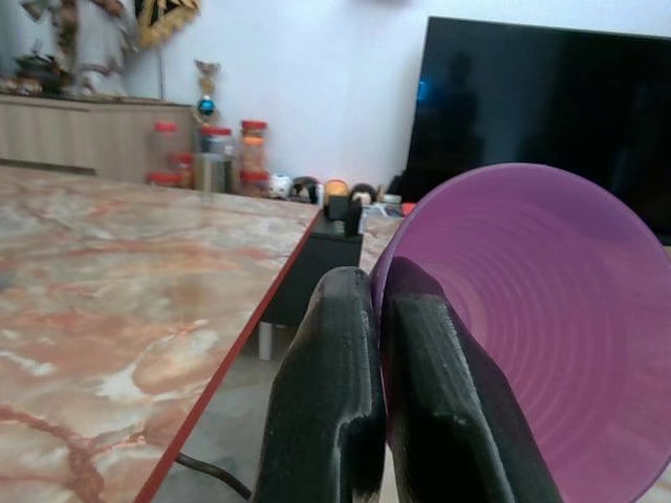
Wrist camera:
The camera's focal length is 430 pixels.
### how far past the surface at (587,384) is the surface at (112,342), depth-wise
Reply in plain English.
0.262 metres more distance.

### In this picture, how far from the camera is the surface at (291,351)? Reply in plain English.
That's 0.067 metres.

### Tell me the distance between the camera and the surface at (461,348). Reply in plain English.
It's 0.063 metres away.

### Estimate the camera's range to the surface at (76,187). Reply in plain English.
Roughly 0.921 metres from the viewpoint.

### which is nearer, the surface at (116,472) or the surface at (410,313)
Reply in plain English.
Pretty sure it's the surface at (410,313).

